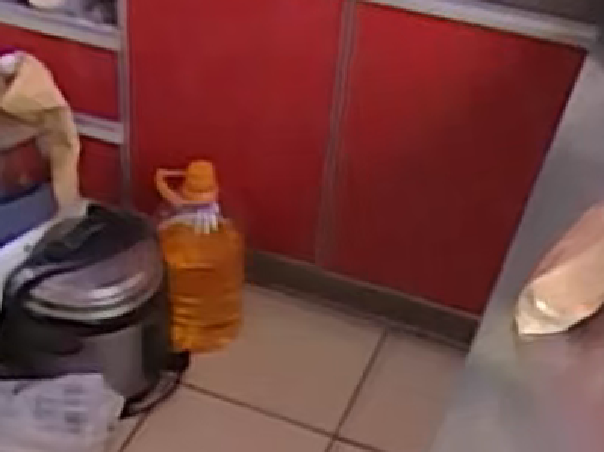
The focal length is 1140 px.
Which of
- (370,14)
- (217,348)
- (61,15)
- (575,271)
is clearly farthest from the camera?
(217,348)

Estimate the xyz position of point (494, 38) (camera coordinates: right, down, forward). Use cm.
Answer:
(25.7, -25.2, 157.3)

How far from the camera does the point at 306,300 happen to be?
6.612 feet

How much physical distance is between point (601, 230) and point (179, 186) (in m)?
0.92

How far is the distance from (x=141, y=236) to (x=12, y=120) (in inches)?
13.12

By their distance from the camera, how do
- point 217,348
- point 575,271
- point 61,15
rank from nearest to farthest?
1. point 575,271
2. point 61,15
3. point 217,348

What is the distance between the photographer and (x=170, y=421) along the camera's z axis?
1792mm

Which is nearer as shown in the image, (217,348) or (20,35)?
(20,35)

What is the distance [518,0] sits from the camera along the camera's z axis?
1.51 metres

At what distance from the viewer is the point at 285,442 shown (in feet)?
5.81

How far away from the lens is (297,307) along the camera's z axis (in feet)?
6.58

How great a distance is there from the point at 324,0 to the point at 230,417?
669 mm

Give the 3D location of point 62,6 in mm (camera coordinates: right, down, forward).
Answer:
(-360, -331, 1698)

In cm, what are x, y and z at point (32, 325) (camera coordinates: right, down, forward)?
(-38.9, 14.4, 161.7)

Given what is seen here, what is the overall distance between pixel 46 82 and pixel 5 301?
0.37m

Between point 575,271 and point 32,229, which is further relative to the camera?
point 32,229

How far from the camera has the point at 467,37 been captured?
1575 mm

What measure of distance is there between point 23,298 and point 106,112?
0.38 m

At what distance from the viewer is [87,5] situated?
1722mm

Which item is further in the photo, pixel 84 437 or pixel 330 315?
pixel 330 315

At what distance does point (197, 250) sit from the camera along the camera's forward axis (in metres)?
1.81

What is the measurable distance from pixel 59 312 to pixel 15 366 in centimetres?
10.1

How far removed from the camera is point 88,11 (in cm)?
172.0
